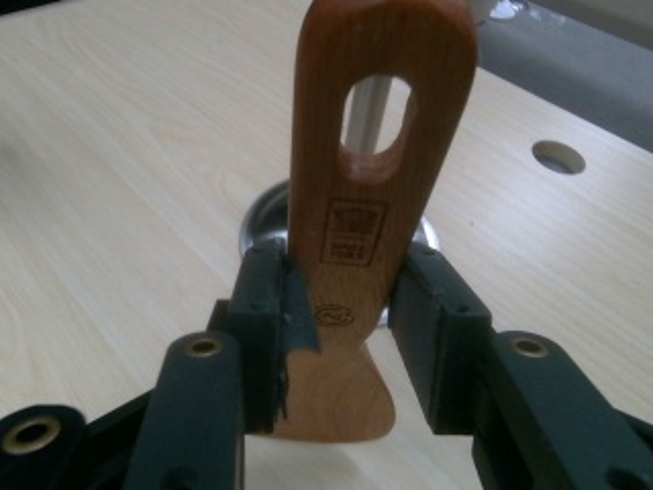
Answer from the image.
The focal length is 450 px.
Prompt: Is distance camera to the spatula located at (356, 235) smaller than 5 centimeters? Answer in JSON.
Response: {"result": false}

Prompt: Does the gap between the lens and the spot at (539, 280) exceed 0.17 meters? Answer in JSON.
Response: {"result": true}

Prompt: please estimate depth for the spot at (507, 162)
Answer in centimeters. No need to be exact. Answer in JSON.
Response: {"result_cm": 41}

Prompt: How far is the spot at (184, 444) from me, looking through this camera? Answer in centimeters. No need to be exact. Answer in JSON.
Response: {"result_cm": 5}

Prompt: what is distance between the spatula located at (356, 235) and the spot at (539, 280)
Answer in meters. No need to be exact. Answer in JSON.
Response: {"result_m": 0.28}

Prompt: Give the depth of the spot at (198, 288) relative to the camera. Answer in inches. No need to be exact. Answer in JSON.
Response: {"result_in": 11}

